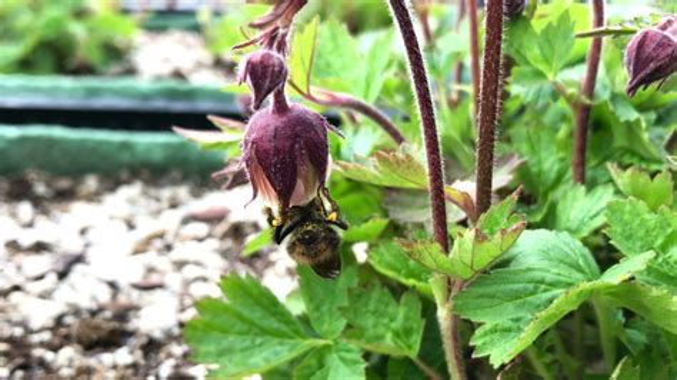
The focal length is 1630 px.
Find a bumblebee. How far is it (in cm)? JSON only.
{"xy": [312, 235], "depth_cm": 27.3}
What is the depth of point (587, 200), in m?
0.311
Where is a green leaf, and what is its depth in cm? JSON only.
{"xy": [534, 292], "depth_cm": 27.9}
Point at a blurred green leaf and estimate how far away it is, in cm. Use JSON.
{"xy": [384, 322], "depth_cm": 31.1}
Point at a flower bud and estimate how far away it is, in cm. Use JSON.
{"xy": [286, 155], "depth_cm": 26.4}
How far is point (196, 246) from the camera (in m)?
0.459
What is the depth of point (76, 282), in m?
0.425
